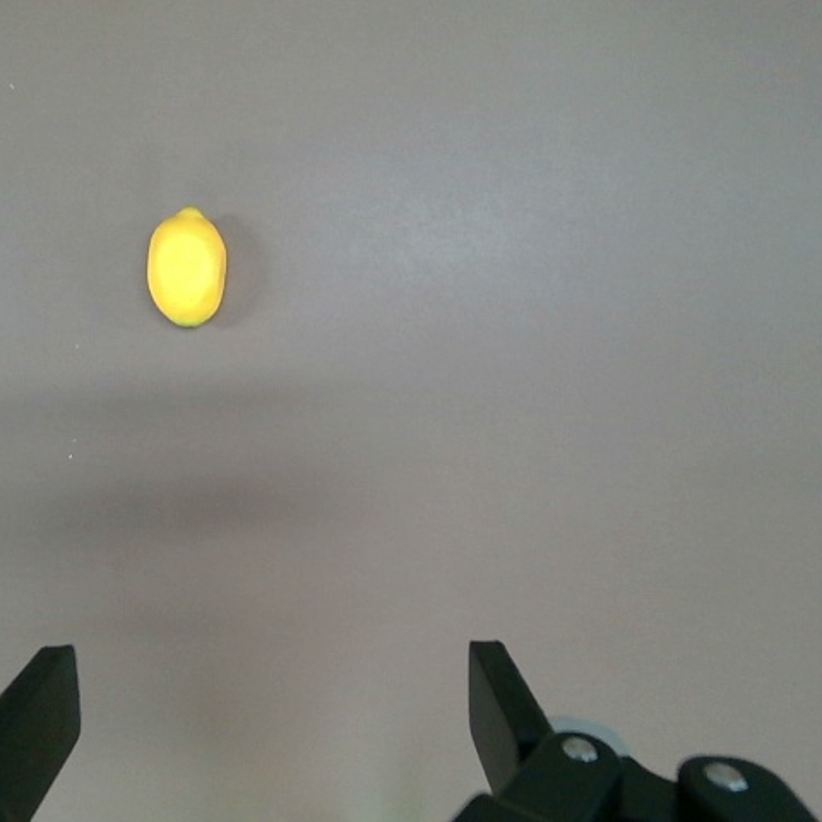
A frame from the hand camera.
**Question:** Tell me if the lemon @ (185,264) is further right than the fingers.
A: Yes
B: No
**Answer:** B: No

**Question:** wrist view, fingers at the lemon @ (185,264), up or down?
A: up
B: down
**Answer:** A: up

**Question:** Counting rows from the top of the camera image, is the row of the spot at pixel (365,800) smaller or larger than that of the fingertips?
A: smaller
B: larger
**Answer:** B: larger

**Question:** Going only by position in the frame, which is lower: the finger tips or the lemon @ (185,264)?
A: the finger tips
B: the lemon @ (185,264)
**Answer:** A: the finger tips

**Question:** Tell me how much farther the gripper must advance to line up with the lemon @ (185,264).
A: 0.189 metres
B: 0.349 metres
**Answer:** B: 0.349 metres

